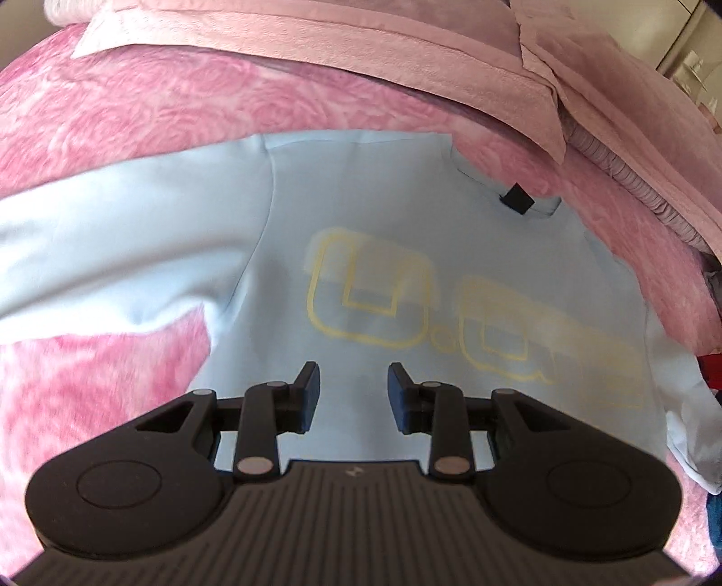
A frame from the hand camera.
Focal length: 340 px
The spot at pixel (612, 329) or the spot at pixel (88, 280), farther from camera? Answer in a sentence.
Between the spot at pixel (612, 329) and the spot at pixel (88, 280), the greater distance from the camera belongs to the spot at pixel (612, 329).
Is the camera more than 600 mm away from the spot at pixel (467, 213)?
No
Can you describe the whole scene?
A pale blue top lies spread out on a mottled pink bed cover, with one sleeve stretched out to the left. Folds of plainer pink fabric run along the top of the view. A black two-fingered gripper reaches in from the bottom edge.
Is it the spot at pixel (83, 421) or the pink bed at (112, 135) that's farther from the camera? Answer in a sentence.
From the camera's viewpoint, the farther of the spot at pixel (83, 421) and the pink bed at (112, 135) is the pink bed at (112, 135).
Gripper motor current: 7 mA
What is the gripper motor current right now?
The gripper motor current is 7 mA.
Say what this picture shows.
A light blue long-sleeved top with a faded yellow design is spread out on pink bedding, with a black gripper in front of it.
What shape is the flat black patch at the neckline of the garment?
It looks like a small four-sided patch, roughly square.
Is the spot at pixel (359, 351) more distant from the camera than 300 mm?
No
